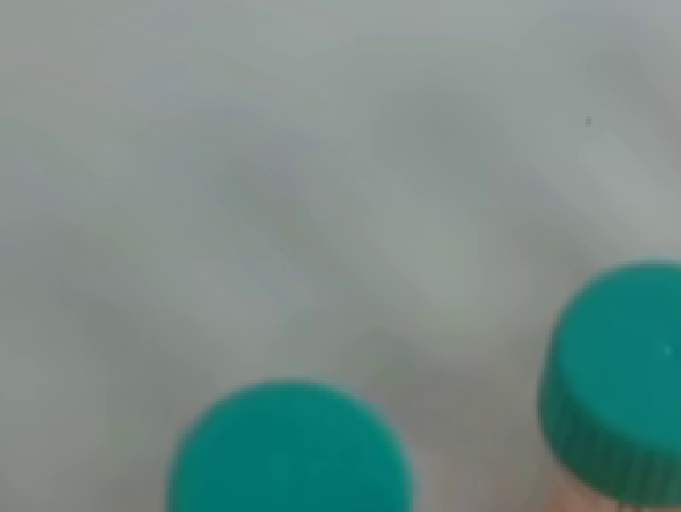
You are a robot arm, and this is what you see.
Input: From this vantage point, how far off is the spot at (677, 354)?
Output: About 5.2 in
Input: distance camera the spot at (486, 69)
Output: About 12.0 in
Input: Estimate the distance between the camera and the spot at (523, 333).
Output: About 10.7 in
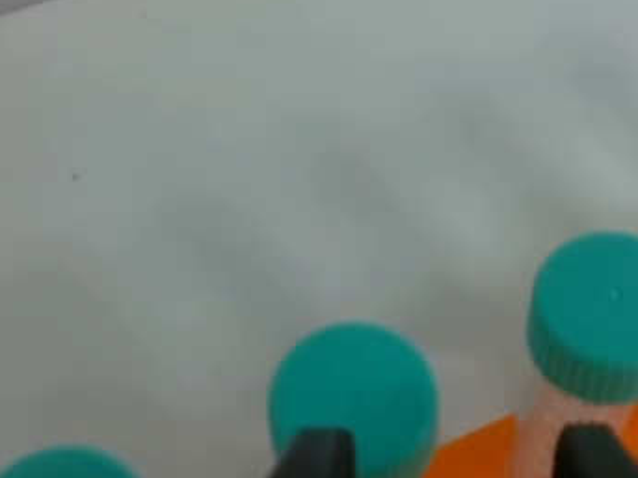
Input: From this vantage point, how far off is the spot at (82, 214)?
Output: About 11.1 in
Input: distance camera the spot at (28, 354)
Output: About 10.3 in
Input: Estimate the distance between the camera and the spot at (555, 192).
Output: About 11.1 in
